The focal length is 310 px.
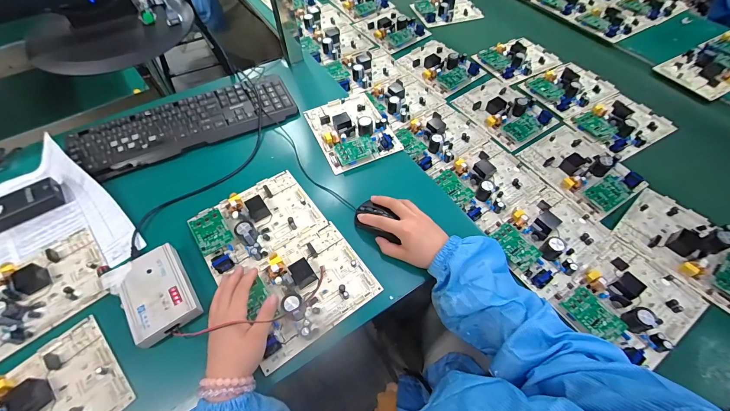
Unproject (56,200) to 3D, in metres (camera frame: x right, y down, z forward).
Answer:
(-0.532, -0.009, 0.541)

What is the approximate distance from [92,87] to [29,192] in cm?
65.2

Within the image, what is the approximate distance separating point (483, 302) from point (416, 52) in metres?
0.675

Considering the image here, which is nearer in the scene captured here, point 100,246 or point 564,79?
point 100,246

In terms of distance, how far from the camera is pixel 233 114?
0.644 meters

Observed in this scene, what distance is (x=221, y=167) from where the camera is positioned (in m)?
0.601

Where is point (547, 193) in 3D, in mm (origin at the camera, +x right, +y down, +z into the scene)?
(343, -22, 588)

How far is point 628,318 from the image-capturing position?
0.456 m

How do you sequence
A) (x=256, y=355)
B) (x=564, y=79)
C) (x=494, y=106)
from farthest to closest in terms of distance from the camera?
(x=564, y=79), (x=494, y=106), (x=256, y=355)

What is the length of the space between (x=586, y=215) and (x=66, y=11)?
0.885 m

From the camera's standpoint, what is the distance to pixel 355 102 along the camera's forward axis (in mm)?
680

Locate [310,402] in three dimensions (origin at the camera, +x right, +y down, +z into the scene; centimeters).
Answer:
(-17.5, 63.1, 101.0)

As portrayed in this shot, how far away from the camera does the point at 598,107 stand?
705mm

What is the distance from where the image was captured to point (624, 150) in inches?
25.54

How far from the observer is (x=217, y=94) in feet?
2.210

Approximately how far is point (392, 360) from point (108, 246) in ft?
2.979

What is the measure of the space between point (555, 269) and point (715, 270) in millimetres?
236

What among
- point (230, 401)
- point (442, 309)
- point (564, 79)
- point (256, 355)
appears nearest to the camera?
point (230, 401)

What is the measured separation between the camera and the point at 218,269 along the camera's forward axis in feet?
1.526

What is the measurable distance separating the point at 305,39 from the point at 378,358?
1031mm

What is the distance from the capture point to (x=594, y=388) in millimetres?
312

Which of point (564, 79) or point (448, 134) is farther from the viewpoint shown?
point (564, 79)
